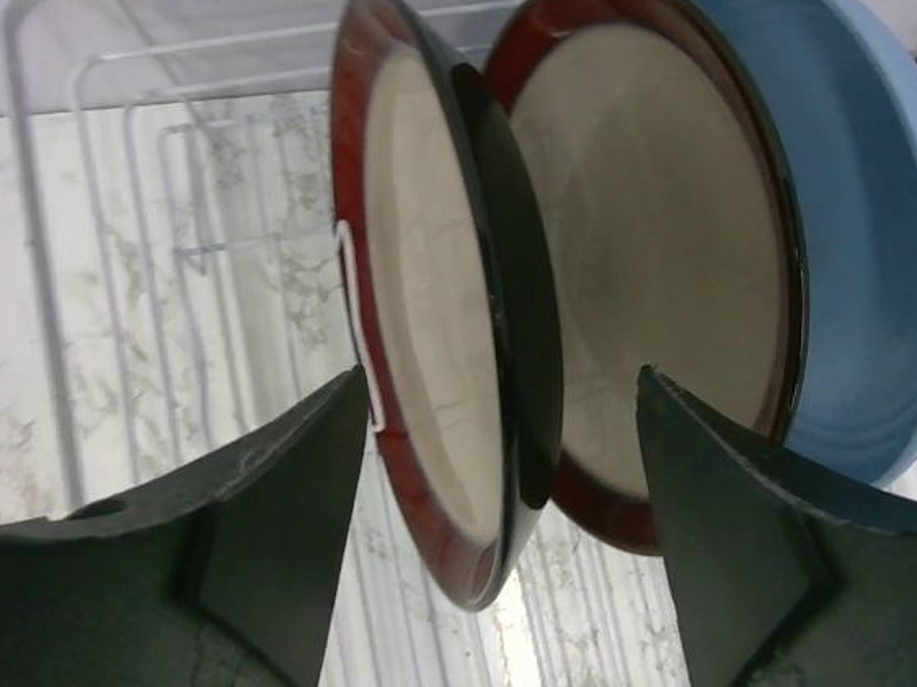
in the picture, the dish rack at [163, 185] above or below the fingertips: above
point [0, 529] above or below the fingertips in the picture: below
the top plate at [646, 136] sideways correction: 4.7 cm to the right
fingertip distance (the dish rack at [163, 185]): 25.7 cm
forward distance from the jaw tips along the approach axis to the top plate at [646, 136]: 9.0 cm
